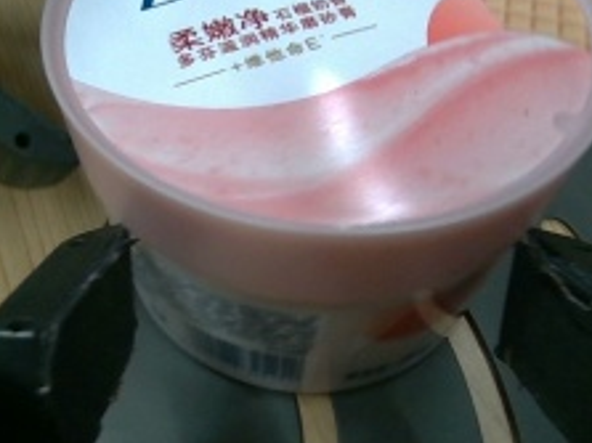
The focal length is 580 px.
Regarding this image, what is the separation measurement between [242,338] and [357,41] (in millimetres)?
56

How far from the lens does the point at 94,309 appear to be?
0.074 meters

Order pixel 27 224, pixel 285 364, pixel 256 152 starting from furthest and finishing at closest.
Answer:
pixel 27 224, pixel 285 364, pixel 256 152

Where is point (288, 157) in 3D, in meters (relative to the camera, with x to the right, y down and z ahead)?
(-0.001, -0.009, 0.082)

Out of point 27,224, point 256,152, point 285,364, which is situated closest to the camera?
point 256,152

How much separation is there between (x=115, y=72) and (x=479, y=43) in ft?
0.189

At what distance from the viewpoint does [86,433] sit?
0.238 ft

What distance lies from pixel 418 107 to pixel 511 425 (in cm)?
8.1

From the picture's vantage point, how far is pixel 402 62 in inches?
3.60

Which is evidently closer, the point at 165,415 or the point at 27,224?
the point at 165,415

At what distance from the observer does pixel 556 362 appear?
0.085 metres

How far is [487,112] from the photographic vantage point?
3.41 inches

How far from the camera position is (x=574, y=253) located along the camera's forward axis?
87mm

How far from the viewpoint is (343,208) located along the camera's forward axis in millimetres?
78

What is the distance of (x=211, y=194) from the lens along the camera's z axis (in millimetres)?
79

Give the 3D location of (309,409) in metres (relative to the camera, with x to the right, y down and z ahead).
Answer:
(0.003, 0.042, 0.129)

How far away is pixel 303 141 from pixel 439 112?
21 millimetres

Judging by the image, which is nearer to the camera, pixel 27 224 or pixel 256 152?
pixel 256 152

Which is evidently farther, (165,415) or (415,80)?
(165,415)

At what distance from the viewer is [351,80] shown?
0.089 m

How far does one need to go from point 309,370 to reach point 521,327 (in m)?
0.043

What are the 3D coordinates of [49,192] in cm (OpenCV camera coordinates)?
(-7.1, -0.8, 16.2)
